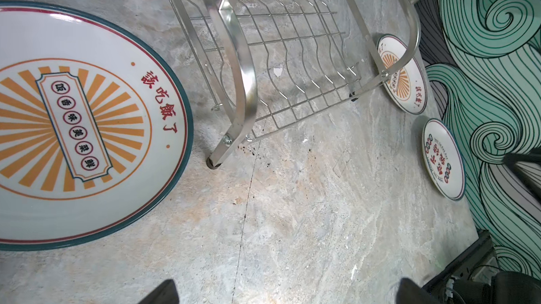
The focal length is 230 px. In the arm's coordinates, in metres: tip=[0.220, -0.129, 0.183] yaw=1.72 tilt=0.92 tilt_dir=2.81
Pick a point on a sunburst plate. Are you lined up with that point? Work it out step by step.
Sunburst plate: at (62, 125)
Spot straight below the gripper: (195, 259)
Gap right in the picture ≈ -0.127 m
Gap up in the picture ≈ 0.110 m
Picture right, in the arm's axes = (cos(yaw), sin(yaw)) = (cos(1.72), sin(1.72)) = (-0.149, 0.989)
Picture up, in the arm's axes = (-sin(yaw), cos(yaw)) = (-0.989, -0.149)
Move = gap right × picture right + gap up × picture up = -0.127 × (-0.149, 0.989) + 0.110 × (-0.989, -0.149) = (-0.090, -0.142) m
New position = tip + move = (0.220, -0.129) + (-0.090, -0.142) = (0.130, -0.271) m
Distance to move = √((-0.090)² + (-0.142)²) = 0.168 m
Lined up (within 0.02 m)? 0.168 ≥ 0.02, so no
